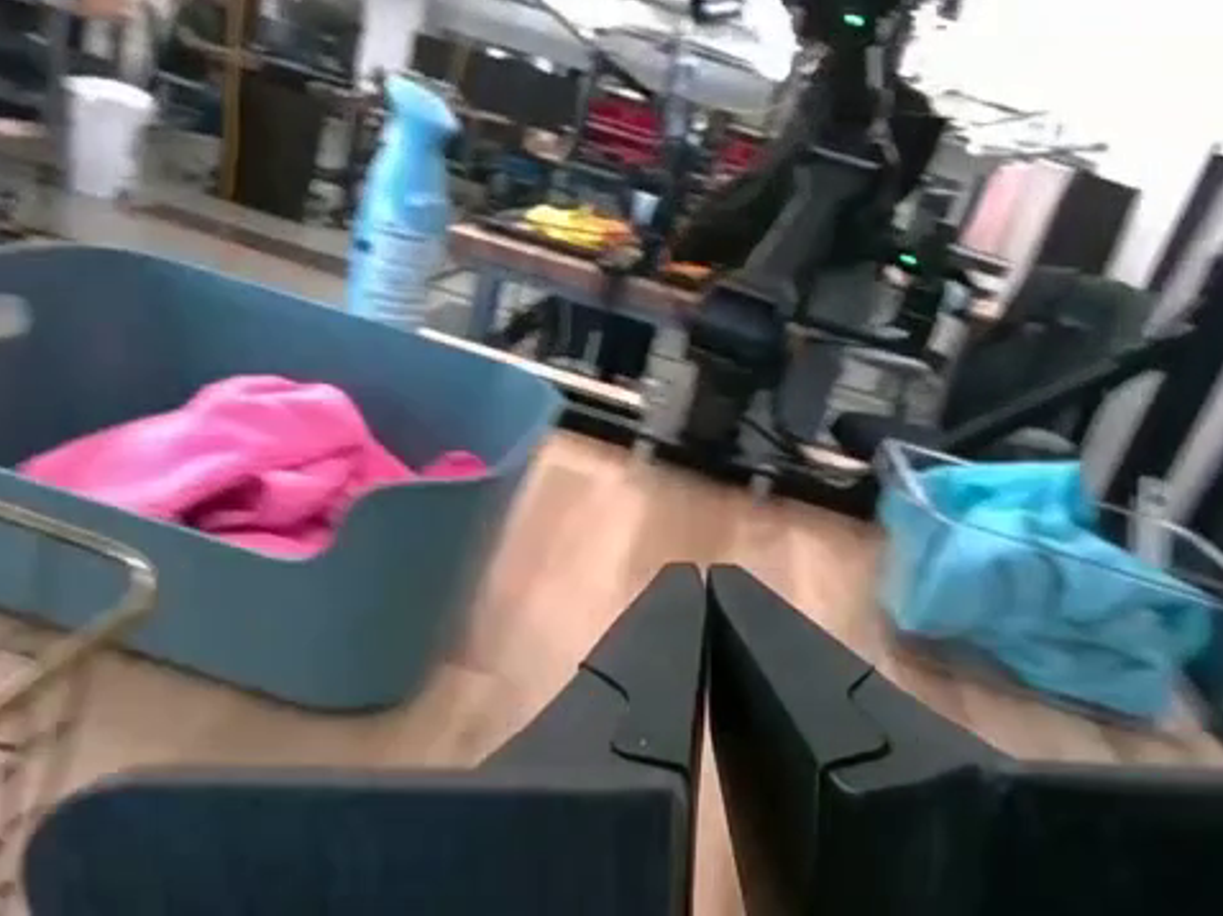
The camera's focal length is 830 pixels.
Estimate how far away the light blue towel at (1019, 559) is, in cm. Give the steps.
Actual span ~ 21.5 cm
Endpoints: (883, 500), (1204, 641)
Apparent span = sqrt((1204 - 883)**2 + (641 - 500)**2) = 351 px
Depth = focal length * actual span / apparent span = 830 * 21.5 / 351 = 50.8 cm
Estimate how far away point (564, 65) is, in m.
5.194
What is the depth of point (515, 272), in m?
1.800
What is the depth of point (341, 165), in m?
5.444
